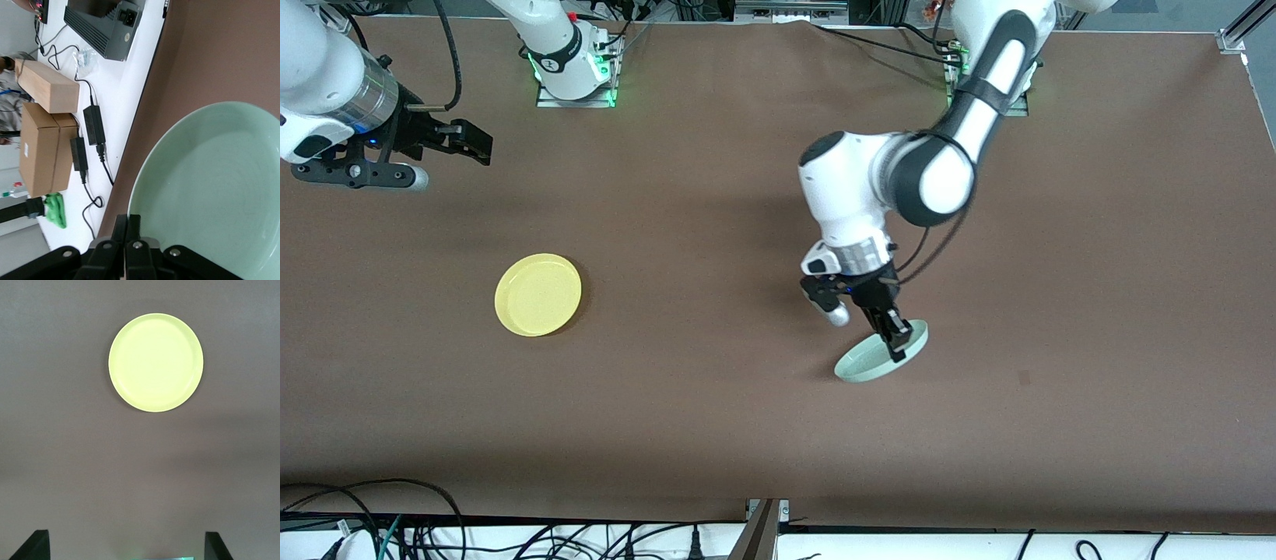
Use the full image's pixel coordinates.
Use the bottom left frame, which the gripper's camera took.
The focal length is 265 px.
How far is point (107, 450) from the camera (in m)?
0.569
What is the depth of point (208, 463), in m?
0.592
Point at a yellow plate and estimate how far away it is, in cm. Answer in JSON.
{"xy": [156, 362], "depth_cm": 52.2}
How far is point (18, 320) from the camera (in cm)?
48.3
